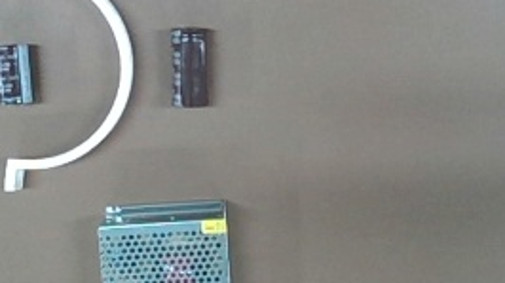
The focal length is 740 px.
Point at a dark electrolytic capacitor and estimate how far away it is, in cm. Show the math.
Location: (187, 40)
Endpoints: (189, 27), (189, 107)
Apparent size = 107 − 27 = 80 px
Physical size ≈ 6.1 cm
Distance = focal length × physical size ÷ apparent size = 740 × 6.1 ÷ 80 = 56.4 cm
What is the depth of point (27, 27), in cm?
59.2
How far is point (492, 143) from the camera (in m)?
0.599
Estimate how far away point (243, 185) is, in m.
0.600
